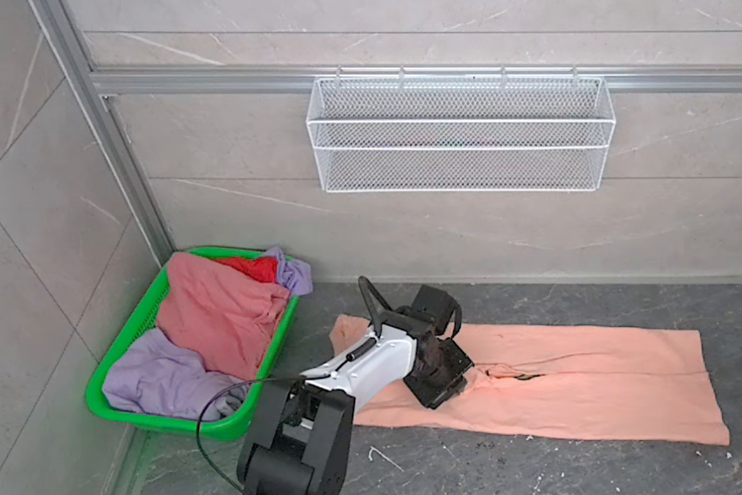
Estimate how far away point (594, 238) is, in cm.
118.9
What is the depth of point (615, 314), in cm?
118.2
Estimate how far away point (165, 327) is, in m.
1.069
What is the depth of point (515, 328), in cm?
117.8
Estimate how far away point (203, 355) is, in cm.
105.2
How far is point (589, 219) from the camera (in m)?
1.154
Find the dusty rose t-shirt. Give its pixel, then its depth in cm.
(231, 314), 106.0 cm
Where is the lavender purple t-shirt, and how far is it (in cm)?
(159, 376), 100.3 cm
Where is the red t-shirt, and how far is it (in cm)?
(261, 268), 108.2 cm
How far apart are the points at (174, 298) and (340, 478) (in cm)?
61.5
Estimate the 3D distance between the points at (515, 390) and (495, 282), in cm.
26.4
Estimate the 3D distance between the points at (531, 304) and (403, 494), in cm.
45.0
